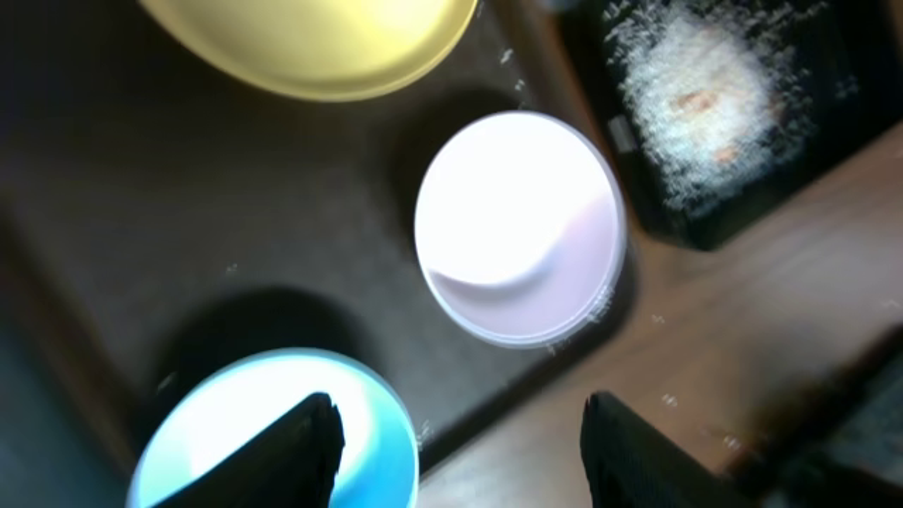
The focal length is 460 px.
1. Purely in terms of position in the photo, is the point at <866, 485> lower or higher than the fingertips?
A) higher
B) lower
B)
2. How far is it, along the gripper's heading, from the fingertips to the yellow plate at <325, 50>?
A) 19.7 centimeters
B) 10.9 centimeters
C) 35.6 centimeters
A)
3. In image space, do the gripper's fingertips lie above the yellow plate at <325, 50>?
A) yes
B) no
B)
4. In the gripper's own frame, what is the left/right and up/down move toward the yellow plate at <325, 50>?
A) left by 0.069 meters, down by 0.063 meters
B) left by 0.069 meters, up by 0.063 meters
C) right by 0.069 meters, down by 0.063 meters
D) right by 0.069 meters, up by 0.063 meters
B)
